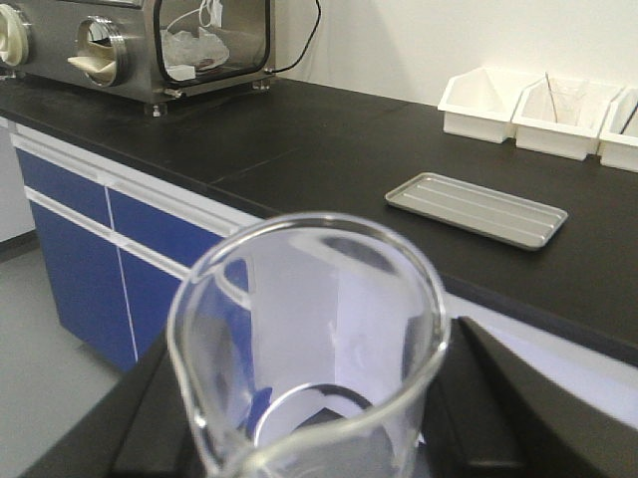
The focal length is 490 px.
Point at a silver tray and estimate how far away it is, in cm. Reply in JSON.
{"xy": [512, 219], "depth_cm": 72.6}
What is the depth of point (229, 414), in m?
0.10
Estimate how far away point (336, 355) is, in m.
0.13
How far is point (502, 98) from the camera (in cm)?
123.0
